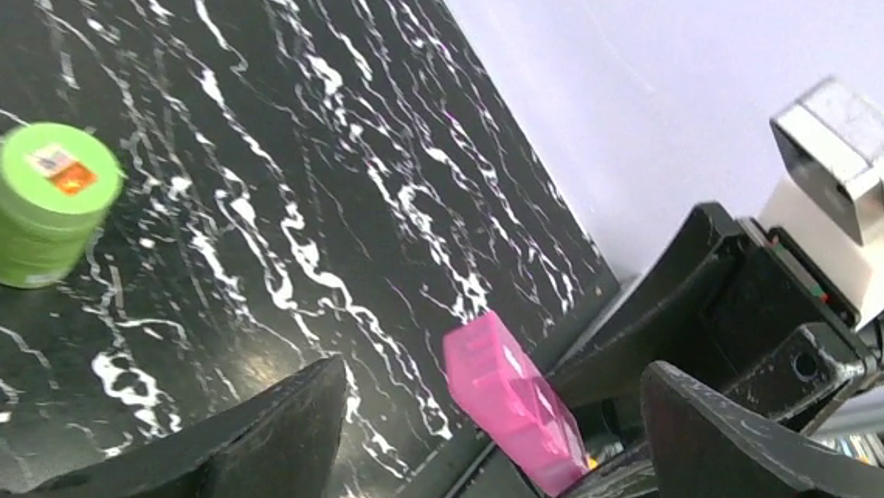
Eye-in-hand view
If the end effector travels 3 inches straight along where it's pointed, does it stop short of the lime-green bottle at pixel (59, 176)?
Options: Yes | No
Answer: Yes
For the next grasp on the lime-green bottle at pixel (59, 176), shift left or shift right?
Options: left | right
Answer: left
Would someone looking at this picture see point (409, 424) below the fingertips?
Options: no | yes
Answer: yes
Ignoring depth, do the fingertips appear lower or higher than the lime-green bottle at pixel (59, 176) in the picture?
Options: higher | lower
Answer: lower
